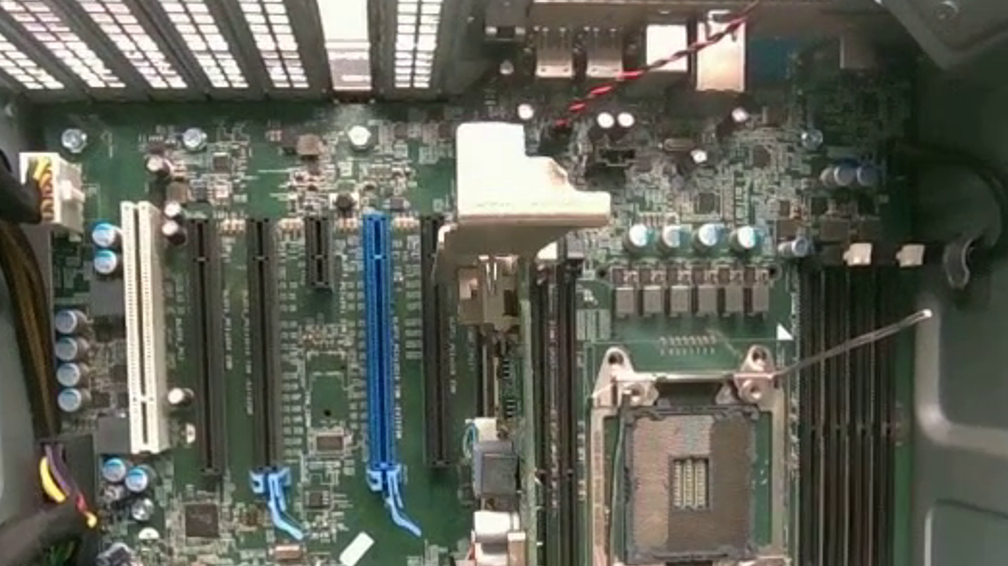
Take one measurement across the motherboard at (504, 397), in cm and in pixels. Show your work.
Physical span ≈ 31.4 cm
Opposite edges: (62, 403), (904, 393)
Span in pixels = √((904 − 62)² + (403 − 393)²) = 842 px
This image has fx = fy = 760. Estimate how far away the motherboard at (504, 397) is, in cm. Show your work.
Distance = focal length × physical span / span in pixels = 760 × 31.4 / 842 = 28.3 cm
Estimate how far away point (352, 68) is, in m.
0.247
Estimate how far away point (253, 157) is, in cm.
27.2
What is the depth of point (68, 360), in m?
0.267
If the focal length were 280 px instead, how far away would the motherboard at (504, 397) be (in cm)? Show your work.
Distance = focal length × physical span / span in pixels = 280 × 31.4 / 842 = 10.4 cm
